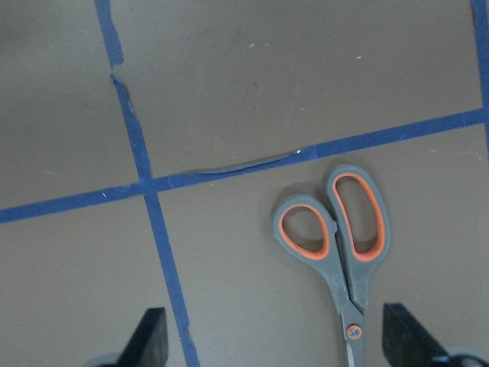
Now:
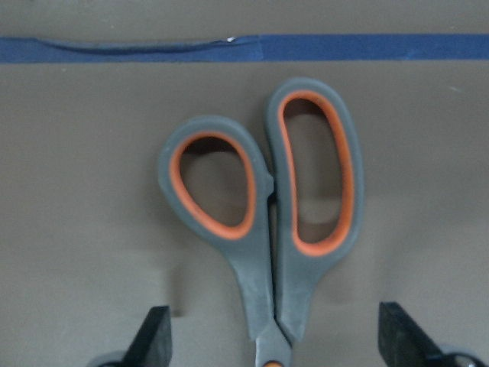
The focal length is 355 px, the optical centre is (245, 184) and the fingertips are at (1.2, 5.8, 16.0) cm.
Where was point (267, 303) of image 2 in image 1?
[344, 291]
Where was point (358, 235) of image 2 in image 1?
[390, 245]
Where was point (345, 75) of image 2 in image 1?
[366, 157]
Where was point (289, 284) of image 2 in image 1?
[355, 278]
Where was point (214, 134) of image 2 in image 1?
[300, 205]
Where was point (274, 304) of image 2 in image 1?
[348, 291]
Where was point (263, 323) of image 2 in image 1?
[344, 303]
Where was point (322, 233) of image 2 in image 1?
[368, 246]
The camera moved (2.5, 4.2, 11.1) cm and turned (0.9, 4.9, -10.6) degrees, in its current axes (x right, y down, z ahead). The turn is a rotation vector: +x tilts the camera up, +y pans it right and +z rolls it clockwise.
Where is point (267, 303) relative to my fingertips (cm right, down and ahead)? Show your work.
Match in image 1: (344, 291)
Lens distortion: small
With the camera's turn undone = (344, 291) rotated by (-0.9, -4.9, 10.6) degrees = (291, 309)
Disparity in x = 291 − 267 = 24 px
Pixels from centre = 291 − 245 = 46 px
Depth = (focal length × move right − pixels from centre × move ahead) ÷ disparity = (355 × 2.5 − 46 × 11.1) ÷ 24 = (887.5 − 510.6) ÷ 24 = 376.9 ÷ 24 = 15.7 cm
Right of the camera = (x − centre x) × depth ÷ focal length = (267 − 245) × 15.7 ÷ 355 = 1.0 cm
Down from the camera = (y − centre y) × depth ÷ focal length = (303 − 184) × 15.7 ÷ 355 = 5.3 cm
Offset = (right, down, depth) − fingertips = (1.0, 5.3, 15.7) − (1.2, 5.8, 16.0) = (-0.2, -0.5, -0.3) cm
Is that point where the fingertips would close? yes
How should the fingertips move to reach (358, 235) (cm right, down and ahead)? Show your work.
Match in image 1: (390, 245)
Lens distortion: small
With the camera's turn undone = (390, 245) rotated by (-0.9, -4.9, 10.6) degrees = (343, 271)
Disparity in y = 271 − 235 = 36 px
Pixels from centre = 271 − 184 = 87 px
Depth = (focal length × move down − pixels from centre × move ahead) ÷ disparity = (355 × 4.2 − 87 × 11.1) ÷ 36 = (1491 − 965.7) ÷ 36 = 525.3 ÷ 36 = 14.6 cm
Right of the camera = (x − centre x) × depth ÷ focal length = (358 − 245) × 14.6 ÷ 355 = 4.6 cm
Down from the camera = (y − centre y) × depth ÷ focal length = (235 − 184) × 14.6 ÷ 355 = 2.1 cm
Offset = (right, down, depth) − fingertips = (4.6, 2.1, 14.6) − (1.2, 5.8, 16.0) = (3.4, -3.7, -1.4) cm
Is that point where the fingertips would close? no
